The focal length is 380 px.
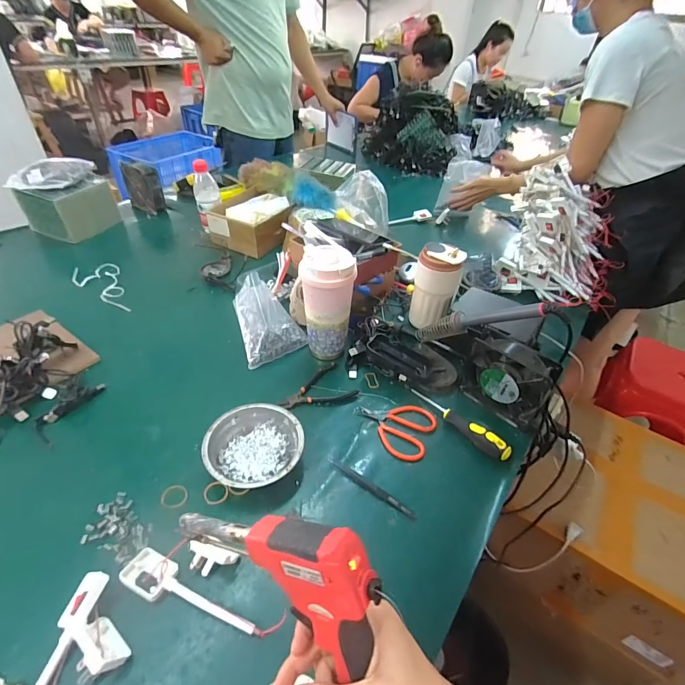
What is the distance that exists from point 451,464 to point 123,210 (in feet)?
3.631

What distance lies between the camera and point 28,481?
484mm

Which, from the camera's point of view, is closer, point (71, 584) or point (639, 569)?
point (71, 584)

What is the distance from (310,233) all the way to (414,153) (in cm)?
83.4

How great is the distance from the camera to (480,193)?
1.068 m

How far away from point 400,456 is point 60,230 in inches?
37.82

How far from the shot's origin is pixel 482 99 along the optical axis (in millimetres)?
2074

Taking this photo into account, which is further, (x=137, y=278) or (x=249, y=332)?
(x=137, y=278)

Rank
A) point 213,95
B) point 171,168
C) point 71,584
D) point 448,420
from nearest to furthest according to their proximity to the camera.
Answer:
point 71,584, point 448,420, point 213,95, point 171,168

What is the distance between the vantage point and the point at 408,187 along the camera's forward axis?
141.3 cm

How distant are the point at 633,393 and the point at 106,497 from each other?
128.6cm

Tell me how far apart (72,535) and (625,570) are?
36.32 inches

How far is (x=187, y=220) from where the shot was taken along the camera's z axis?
3.499 feet

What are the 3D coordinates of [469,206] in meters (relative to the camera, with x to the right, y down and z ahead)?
(0.368, -0.394, 1.099)

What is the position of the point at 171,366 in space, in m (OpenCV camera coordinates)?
(-0.293, 0.042, 0.652)

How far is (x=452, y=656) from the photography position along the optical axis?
0.876m

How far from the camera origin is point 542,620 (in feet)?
3.181

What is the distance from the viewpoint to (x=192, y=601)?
15.48 inches

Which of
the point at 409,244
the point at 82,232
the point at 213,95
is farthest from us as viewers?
the point at 213,95

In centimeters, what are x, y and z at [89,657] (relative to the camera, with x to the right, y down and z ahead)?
(-22.5, 28.0, 33.8)

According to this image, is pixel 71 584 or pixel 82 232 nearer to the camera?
pixel 71 584

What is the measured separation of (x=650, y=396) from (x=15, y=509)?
1.426 meters

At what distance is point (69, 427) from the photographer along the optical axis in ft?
1.823
